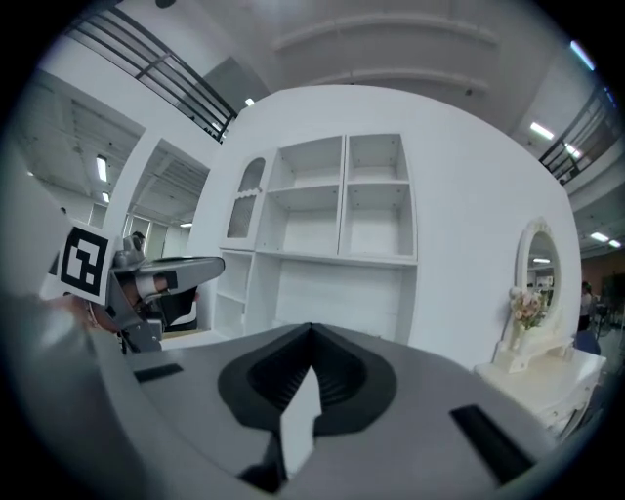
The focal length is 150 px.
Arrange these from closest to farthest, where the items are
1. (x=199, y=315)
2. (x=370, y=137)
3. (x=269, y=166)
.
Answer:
(x=370, y=137)
(x=269, y=166)
(x=199, y=315)

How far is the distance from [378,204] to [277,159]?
62.7 cm

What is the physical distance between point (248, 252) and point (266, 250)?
0.364 feet

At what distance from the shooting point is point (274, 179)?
77.0 centimetres

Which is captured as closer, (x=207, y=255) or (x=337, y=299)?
(x=337, y=299)

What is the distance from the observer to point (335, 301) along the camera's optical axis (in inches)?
29.41

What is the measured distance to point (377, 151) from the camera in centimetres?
67.9

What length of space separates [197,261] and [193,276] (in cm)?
1.9

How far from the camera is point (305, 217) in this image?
0.890 metres

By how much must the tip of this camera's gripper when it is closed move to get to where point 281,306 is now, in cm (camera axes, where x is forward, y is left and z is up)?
(73.9, 19.1, -28.0)

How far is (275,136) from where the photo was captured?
1159 millimetres

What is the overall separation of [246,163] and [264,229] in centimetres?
51.3

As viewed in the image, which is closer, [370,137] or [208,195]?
[370,137]

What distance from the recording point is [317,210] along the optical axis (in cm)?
86.9

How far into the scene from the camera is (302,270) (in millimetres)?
842

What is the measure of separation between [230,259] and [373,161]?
1037 mm

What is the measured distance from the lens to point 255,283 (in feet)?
2.253

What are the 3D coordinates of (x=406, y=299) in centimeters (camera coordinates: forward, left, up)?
(52.0, -37.1, -19.4)

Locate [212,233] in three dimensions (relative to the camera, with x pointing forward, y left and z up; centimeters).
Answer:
(120.9, 95.3, 16.1)

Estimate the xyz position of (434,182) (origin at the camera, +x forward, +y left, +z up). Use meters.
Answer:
(0.649, -0.675, 0.390)

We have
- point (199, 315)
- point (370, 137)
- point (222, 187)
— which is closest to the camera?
point (370, 137)

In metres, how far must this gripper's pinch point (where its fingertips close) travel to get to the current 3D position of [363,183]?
0.595

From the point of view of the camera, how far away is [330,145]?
2.341 feet

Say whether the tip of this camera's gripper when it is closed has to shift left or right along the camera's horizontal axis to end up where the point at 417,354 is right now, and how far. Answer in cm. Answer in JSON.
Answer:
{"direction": "right", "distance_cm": 5.9}

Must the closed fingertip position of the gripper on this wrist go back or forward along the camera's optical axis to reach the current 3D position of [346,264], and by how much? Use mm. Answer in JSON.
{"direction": "forward", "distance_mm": 604}

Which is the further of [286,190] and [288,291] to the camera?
[288,291]

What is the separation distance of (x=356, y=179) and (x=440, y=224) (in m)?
0.536
